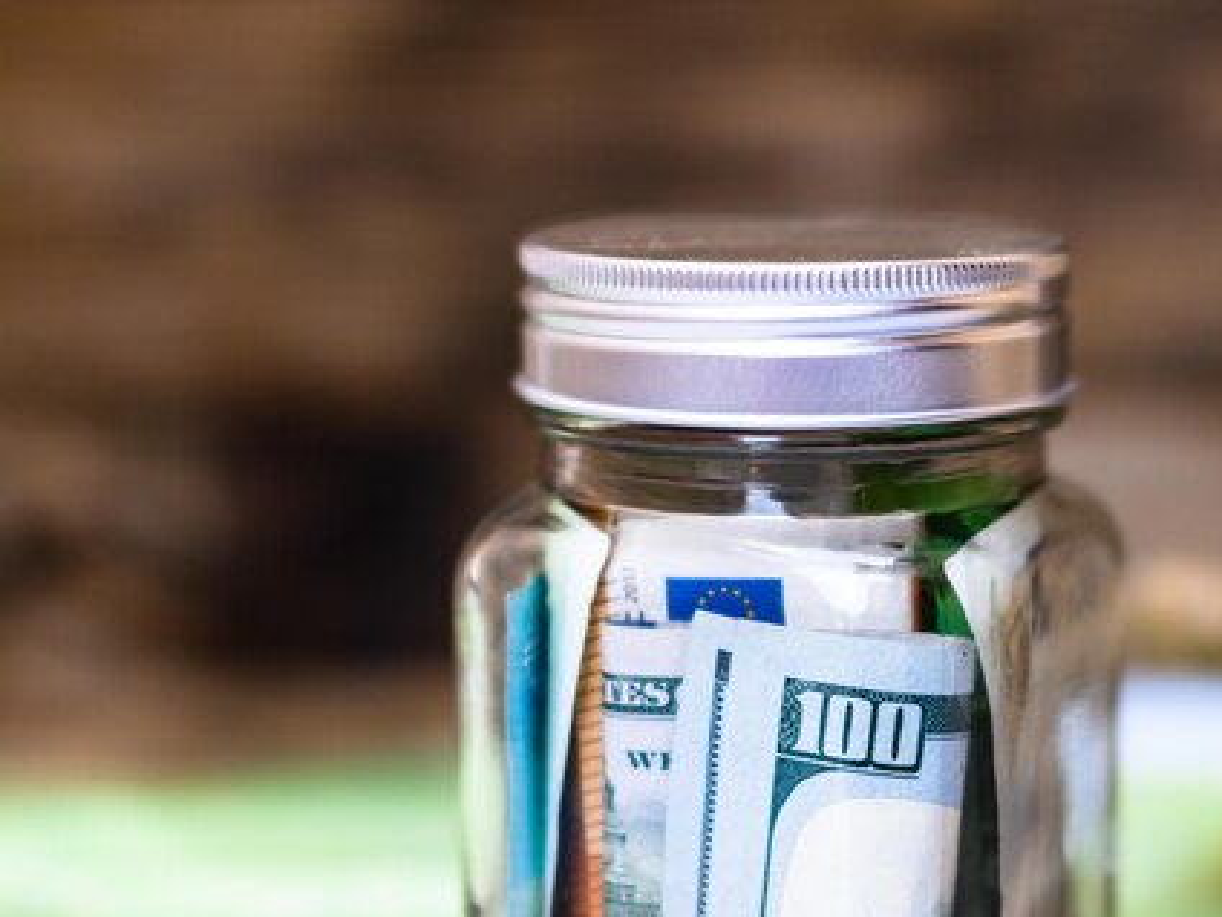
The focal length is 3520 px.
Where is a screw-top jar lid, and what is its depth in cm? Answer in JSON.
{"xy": [794, 321], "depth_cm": 39.6}
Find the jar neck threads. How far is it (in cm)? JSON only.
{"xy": [796, 468], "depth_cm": 40.7}
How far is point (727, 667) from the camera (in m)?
0.401
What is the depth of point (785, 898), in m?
0.401
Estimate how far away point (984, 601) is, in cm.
40.7
